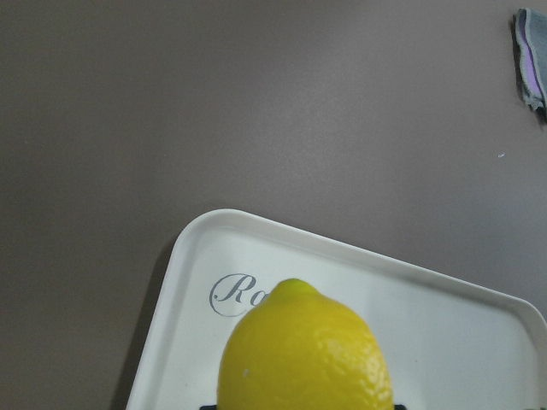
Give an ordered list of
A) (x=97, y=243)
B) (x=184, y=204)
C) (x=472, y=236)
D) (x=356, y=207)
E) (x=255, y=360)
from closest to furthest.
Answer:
(x=255, y=360)
(x=97, y=243)
(x=184, y=204)
(x=356, y=207)
(x=472, y=236)

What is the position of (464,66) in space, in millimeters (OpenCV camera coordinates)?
(185, -137, 385)

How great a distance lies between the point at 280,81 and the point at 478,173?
0.20 m

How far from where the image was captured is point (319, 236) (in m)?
0.26

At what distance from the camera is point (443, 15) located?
1.289ft

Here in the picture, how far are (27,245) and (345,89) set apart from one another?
0.812 feet

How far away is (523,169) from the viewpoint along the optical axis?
379 millimetres

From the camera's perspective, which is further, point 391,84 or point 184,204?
point 391,84

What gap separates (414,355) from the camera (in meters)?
0.28

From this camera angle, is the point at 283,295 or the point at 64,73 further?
the point at 64,73

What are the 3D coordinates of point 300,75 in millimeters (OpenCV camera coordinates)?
(21, -102, 308)

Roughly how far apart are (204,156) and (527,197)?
11.99 inches

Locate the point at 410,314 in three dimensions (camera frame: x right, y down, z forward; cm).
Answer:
(9.9, 7.8, 28.7)

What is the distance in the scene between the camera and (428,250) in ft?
1.02

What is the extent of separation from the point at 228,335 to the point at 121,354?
59mm

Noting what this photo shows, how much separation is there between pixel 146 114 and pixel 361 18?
21.4cm

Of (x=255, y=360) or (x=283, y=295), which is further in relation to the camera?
(x=283, y=295)

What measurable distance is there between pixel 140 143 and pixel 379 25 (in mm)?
242

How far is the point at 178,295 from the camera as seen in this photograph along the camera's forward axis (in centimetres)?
23.0

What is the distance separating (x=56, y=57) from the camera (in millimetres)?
242

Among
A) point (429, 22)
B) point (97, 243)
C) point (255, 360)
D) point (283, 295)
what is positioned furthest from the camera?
point (429, 22)

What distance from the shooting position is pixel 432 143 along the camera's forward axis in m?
0.34

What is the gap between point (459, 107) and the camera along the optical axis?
1.205ft
